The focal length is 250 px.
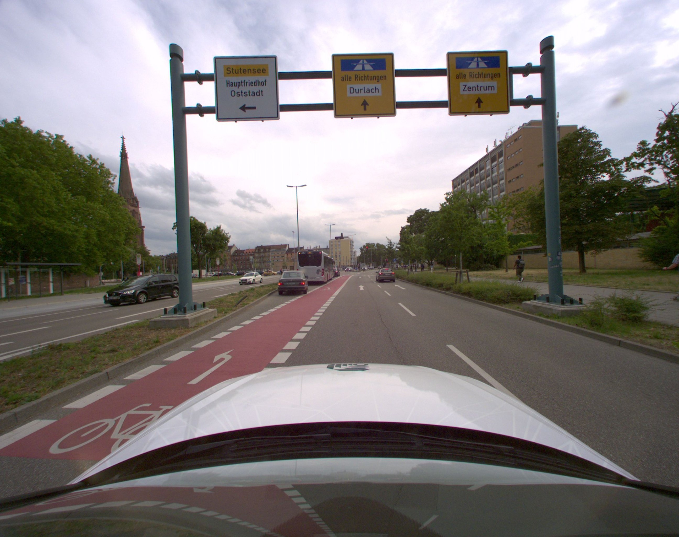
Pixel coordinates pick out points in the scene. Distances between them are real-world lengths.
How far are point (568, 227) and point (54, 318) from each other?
30.3 m

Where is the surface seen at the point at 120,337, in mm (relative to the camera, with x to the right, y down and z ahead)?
(-4938, 1536, 5619)

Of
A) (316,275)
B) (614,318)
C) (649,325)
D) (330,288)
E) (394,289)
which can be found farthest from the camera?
(316,275)

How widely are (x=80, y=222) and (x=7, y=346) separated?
31.0m

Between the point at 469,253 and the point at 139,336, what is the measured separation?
4141 centimetres

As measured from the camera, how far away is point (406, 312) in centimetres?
856

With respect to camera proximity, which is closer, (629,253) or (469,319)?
(469,319)

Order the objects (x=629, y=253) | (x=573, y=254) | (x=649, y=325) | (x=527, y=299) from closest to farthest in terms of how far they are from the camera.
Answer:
(x=649, y=325), (x=527, y=299), (x=629, y=253), (x=573, y=254)

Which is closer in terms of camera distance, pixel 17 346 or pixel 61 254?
pixel 17 346

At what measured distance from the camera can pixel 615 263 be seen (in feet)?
85.9

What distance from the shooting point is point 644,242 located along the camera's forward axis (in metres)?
22.7

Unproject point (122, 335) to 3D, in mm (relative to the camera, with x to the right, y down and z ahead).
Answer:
(-5066, 1538, 5818)

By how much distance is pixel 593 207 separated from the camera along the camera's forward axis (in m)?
18.6

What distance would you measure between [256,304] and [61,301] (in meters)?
16.1

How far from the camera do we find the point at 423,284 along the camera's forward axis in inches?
760

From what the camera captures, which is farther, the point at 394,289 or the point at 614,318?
the point at 394,289

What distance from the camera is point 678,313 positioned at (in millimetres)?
5081

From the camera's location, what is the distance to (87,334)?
22.2ft

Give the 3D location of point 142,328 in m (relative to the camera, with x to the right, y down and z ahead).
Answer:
(-5.04, 1.53, 6.36)

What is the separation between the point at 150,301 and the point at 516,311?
59.8ft

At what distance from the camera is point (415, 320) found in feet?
23.6

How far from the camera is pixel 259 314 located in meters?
8.69

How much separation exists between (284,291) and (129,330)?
923cm
